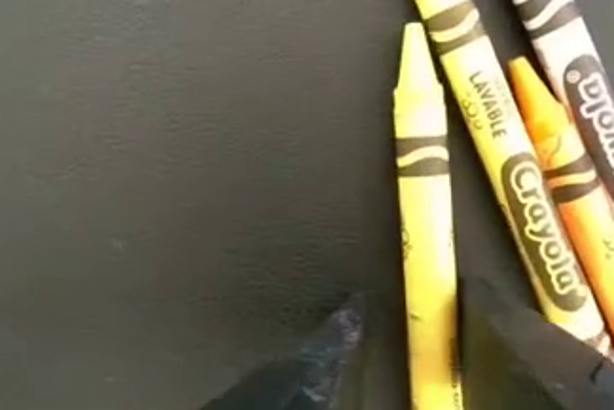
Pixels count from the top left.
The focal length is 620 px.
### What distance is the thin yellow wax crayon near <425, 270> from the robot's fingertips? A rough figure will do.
12 millimetres

